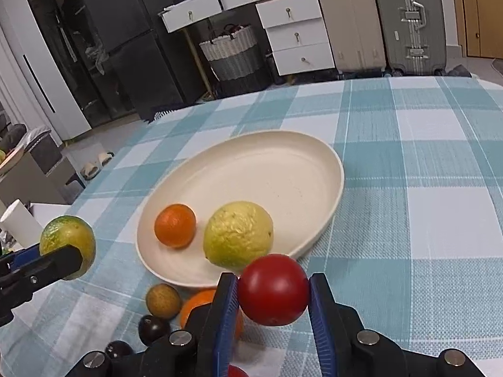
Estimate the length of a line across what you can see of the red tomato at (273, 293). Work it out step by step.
Real size ≈ 2.9 cm
Edges: (273, 254), (273, 325)
Size in the image = 325 − 254 = 71 px
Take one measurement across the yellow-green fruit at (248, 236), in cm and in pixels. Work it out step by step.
Real size ≈ 4.7 cm
Edges: (204, 236), (272, 236)
Size in the image = 272 − 204 = 68 px
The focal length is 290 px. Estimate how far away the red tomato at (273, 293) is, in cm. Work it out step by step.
Distance from the camera = focal length × real size ÷ size in the image = 290 × 2.9 ÷ 71 = 11.8 cm
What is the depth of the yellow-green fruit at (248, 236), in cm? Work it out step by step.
Distance from the camera = focal length × real size ÷ size in the image = 290 × 4.7 ÷ 68 = 20.0 cm
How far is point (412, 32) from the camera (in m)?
1.170
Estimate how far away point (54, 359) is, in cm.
19.8
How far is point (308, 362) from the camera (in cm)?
15.6
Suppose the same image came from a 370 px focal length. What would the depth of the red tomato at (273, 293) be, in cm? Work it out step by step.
Distance from the camera = focal length × real size ÷ size in the image = 370 × 2.9 ÷ 71 = 15.1 cm
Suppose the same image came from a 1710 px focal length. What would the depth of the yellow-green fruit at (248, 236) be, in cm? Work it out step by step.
Distance from the camera = focal length × real size ÷ size in the image = 1710 × 4.7 ÷ 68 = 118.2 cm
